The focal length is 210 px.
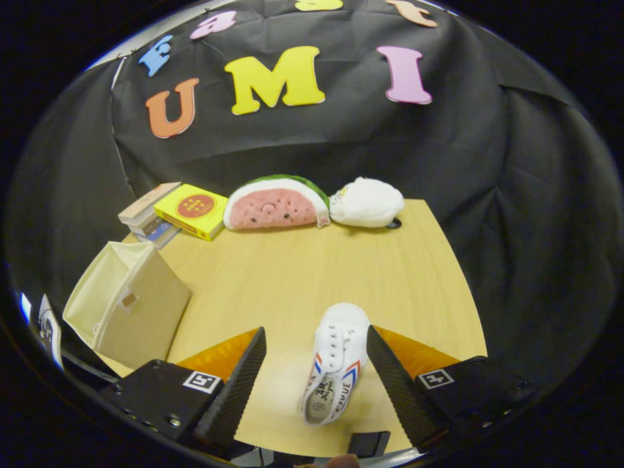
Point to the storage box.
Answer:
(125, 305)

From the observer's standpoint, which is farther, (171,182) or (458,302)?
(171,182)

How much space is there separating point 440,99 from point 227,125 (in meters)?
0.813

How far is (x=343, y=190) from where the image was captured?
517 mm

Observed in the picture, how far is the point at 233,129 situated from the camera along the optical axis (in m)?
0.678

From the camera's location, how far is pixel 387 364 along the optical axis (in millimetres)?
95

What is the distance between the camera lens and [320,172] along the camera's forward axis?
2.443 feet

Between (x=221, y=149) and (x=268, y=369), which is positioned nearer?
(x=268, y=369)

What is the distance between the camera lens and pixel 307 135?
0.669 metres

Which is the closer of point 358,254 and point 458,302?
point 458,302

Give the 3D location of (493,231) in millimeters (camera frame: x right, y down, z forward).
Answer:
(721, -19, 597)

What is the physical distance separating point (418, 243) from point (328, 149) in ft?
1.573

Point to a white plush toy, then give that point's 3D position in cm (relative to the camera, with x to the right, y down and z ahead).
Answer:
(367, 202), at (12.7, -8.4, 46.6)

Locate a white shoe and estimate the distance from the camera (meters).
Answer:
(336,363), 0.214 meters

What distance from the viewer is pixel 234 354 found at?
0.325 feet

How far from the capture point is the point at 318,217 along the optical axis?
54.9 centimetres

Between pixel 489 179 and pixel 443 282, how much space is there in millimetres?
656

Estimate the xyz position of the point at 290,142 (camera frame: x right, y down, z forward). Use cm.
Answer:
(-8.1, -38.2, 68.9)

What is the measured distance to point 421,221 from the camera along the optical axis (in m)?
0.536

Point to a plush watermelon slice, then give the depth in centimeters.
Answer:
[277, 202], 51.6 centimeters

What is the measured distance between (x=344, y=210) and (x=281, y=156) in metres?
0.404

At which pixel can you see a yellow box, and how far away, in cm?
(192, 210), 58.8 cm
